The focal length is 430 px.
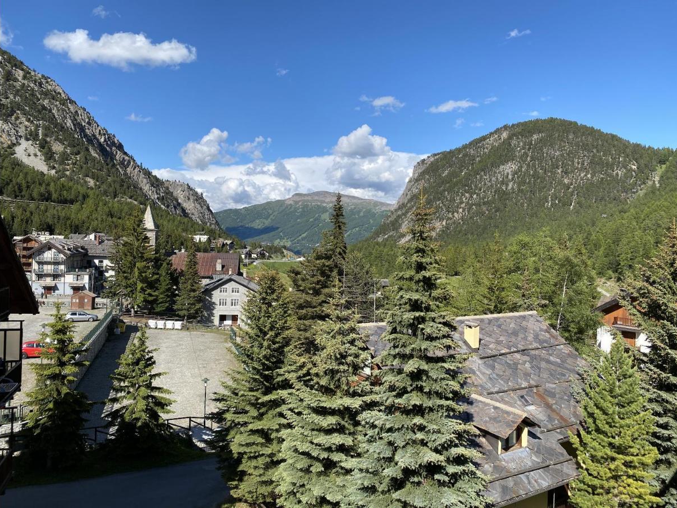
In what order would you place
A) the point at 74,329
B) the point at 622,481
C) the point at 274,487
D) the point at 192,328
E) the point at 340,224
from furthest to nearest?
the point at 192,328, the point at 74,329, the point at 340,224, the point at 274,487, the point at 622,481

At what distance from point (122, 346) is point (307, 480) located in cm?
3819

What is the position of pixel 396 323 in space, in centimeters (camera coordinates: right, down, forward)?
(174, 206, 1285)

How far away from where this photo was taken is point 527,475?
49.8 ft

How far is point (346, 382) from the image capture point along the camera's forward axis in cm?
1434

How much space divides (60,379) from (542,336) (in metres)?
23.8

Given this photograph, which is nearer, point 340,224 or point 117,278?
point 340,224

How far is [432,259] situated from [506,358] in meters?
10.9

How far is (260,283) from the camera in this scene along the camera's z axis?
22809 mm

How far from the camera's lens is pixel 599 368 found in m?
16.3

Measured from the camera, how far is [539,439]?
16.8 m

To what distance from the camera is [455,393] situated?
504 inches

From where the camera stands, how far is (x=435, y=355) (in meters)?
12.8

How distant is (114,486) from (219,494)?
4481 millimetres

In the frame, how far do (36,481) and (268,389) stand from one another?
10.6 meters

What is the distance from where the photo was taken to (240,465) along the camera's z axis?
17.9 meters

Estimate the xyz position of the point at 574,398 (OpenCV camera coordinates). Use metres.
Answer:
(10.54, 6.44, 19.28)

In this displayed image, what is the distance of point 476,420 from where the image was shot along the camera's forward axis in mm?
15453

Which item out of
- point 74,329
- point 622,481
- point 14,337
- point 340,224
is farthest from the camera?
point 74,329

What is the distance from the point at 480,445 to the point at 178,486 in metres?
13.4

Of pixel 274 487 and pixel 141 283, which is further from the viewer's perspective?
pixel 141 283

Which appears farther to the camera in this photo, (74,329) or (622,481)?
(74,329)

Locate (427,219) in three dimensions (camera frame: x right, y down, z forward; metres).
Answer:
(2.58, -1.00, 12.49)
